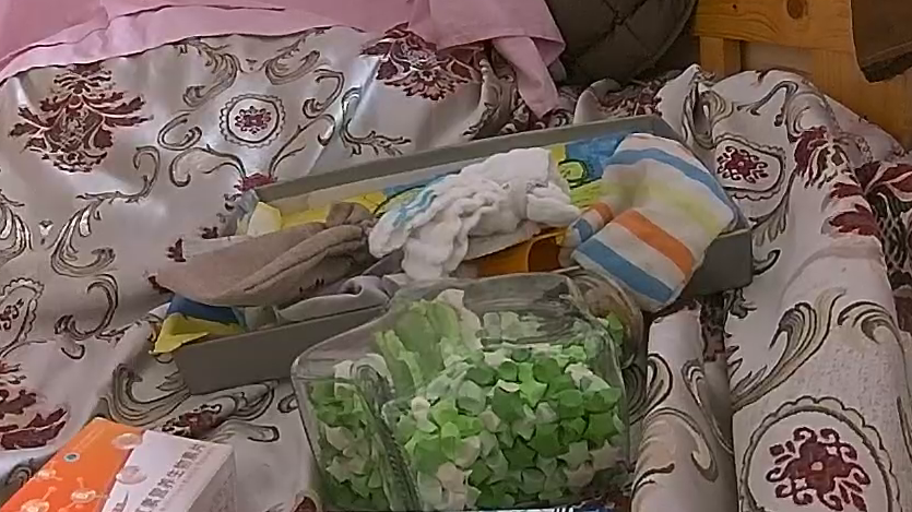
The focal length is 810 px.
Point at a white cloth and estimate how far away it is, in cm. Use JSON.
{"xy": [478, 218], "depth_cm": 42.6}
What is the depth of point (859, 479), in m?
0.26
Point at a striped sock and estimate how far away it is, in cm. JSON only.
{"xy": [652, 236], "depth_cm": 41.8}
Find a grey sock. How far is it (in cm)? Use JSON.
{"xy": [271, 262], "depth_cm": 43.5}
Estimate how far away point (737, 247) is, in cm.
44.1
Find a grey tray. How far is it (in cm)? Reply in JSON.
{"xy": [238, 360], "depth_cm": 45.3}
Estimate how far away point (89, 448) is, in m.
0.32
